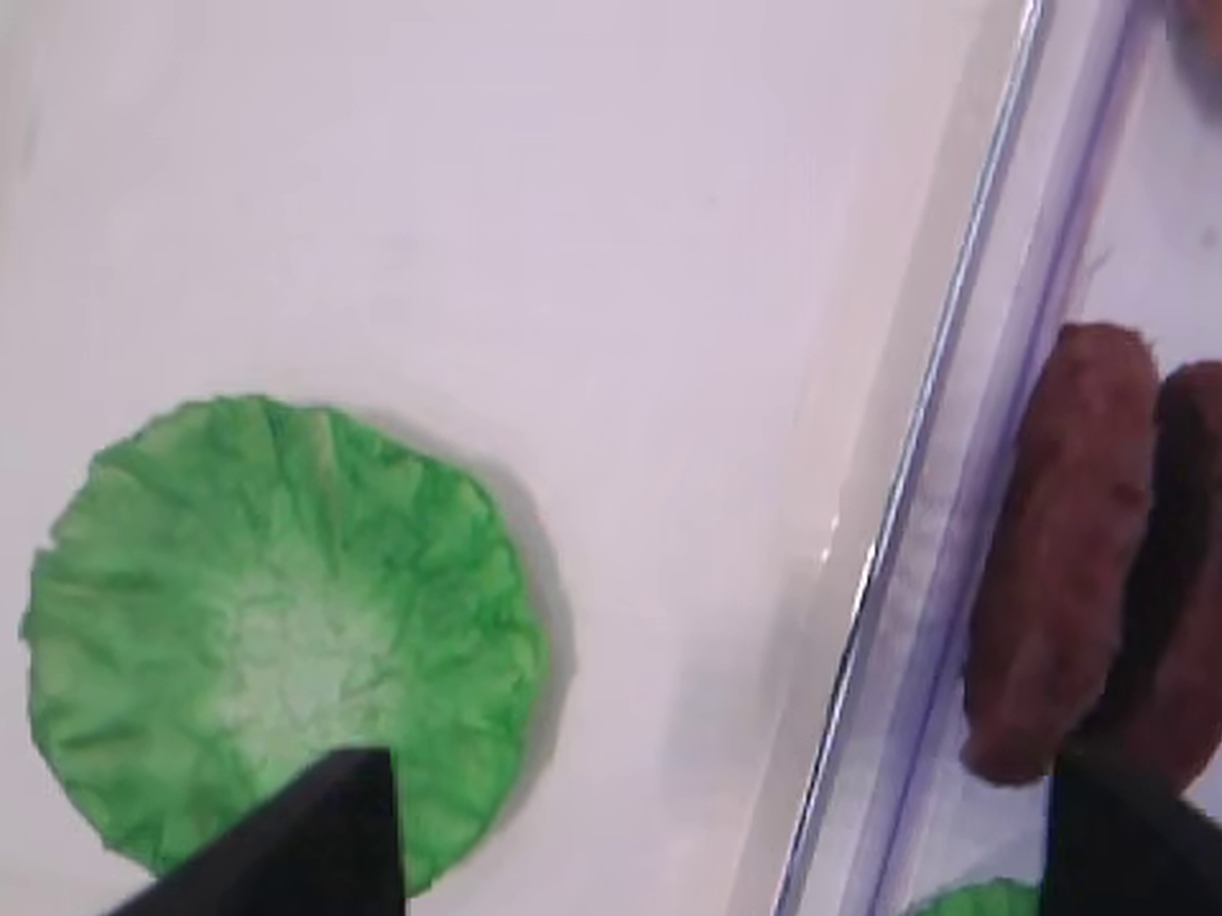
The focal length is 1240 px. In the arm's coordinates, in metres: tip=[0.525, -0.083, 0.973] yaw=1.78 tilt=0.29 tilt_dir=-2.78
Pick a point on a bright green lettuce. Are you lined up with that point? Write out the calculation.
Bright green lettuce: pixel (271, 588)
Spot straight below the gripper: (749, 601)
Gap right in the picture ≈ -0.113 m
Gap up in the picture ≈ 0.004 m
Picture right, in the arm's axes = (cos(yaw), sin(yaw)) = (cos(1.78), sin(1.78)) = (-0.208, 0.978)
Picture up, in the arm's axes = (-sin(yaw), cos(yaw)) = (-0.978, -0.208)
Move = gap right × picture right + gap up × picture up = -0.113 × (-0.208, 0.978) + 0.004 × (-0.978, -0.208) = (0.020, -0.111) m
Goal = tip + move = (0.525, -0.083) + (0.020, -0.111) = (0.545, -0.194) m
Length of the move = √(0.020² + (-0.111)²) = 0.113 m
Lined up (within 0.02 m)? 0.113 ≥ 0.02, so no
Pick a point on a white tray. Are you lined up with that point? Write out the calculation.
White tray: pixel (623, 248)
Spot straight below the gripper: (749, 601)
Gap right in the picture ≈ -0.032 m
Gap up in the picture ≈ 0.087 m
Picture right, in the arm's axes = (cos(yaw), sin(yaw)) = (cos(1.78), sin(1.78)) = (-0.208, 0.978)
Picture up, in the arm's axes = (-sin(yaw), cos(yaw)) = (-0.978, -0.208)
Move = gap right × picture right + gap up × picture up = -0.032 × (-0.208, 0.978) + 0.087 × (-0.978, -0.208) = (-0.078, -0.049) m
Goal = tip + move = (0.525, -0.083) + (-0.078, -0.049) = (0.447, -0.132) m
Length of the move = √((-0.078)² + (-0.049)²) = 0.092 m
Lined up (within 0.02 m)? 0.092 ≥ 0.02, so no
